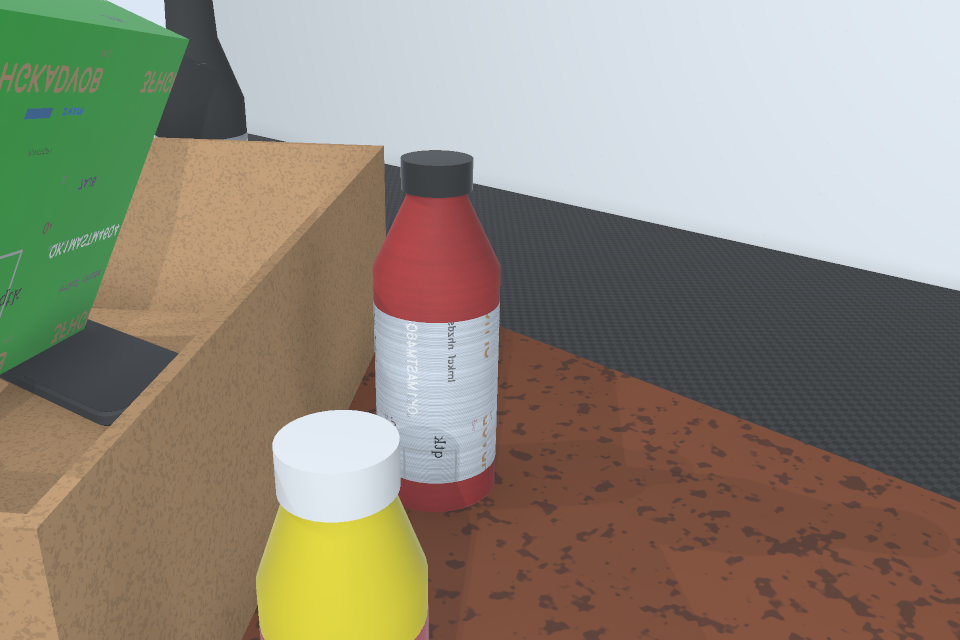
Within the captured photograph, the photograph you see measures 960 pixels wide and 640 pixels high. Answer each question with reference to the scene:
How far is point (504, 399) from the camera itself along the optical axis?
50.4 centimetres

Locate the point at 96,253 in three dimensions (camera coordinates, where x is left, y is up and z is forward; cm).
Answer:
(22.3, 3.9, 52.1)

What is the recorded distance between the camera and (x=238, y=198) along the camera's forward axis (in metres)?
0.572

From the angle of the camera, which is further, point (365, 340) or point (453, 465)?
point (365, 340)

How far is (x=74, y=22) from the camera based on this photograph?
1.245 feet

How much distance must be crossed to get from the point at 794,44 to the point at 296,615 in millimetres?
3428

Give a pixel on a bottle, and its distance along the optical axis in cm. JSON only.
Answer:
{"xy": [438, 335], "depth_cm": 36.9}

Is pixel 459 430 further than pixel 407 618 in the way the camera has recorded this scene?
Yes

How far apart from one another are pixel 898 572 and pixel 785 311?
2672 millimetres

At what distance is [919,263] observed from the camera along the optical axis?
318.3 cm

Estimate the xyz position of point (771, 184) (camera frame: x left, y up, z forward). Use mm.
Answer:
(-1121, 521, 3449)

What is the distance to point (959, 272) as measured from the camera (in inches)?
122.31

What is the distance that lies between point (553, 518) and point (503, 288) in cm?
266.4

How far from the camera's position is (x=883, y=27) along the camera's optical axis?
3042 millimetres

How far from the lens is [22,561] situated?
19.1 centimetres

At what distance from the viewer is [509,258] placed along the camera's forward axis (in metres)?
3.354

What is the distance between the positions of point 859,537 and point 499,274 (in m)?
0.194

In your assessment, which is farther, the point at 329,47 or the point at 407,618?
the point at 329,47
